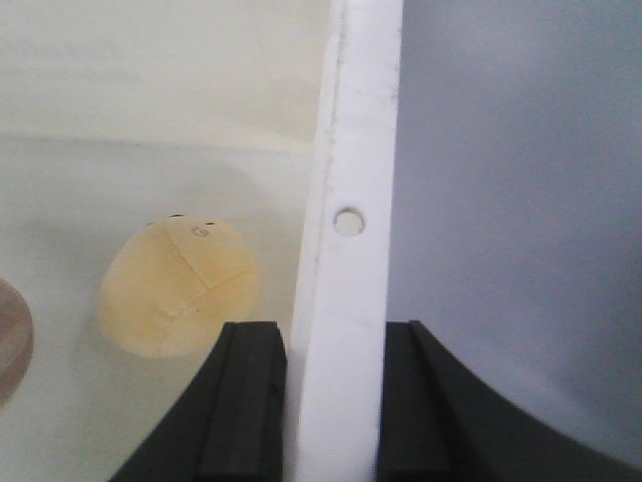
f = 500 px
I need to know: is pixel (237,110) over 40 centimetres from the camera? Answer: no
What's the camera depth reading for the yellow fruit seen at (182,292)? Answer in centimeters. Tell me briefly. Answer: Close to 25.3 centimetres.
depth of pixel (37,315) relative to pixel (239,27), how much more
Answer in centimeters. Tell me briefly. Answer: Roughly 9.6 centimetres farther from the camera.
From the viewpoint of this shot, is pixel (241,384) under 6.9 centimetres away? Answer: no
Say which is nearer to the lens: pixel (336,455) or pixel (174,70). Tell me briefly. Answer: Pixel (336,455) is closer.
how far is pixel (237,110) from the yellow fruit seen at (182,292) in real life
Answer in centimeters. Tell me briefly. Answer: I'd say 11.3 centimetres.
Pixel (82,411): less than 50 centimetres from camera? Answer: yes
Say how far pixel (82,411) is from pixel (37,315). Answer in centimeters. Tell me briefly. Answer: It's about 7.4 centimetres.
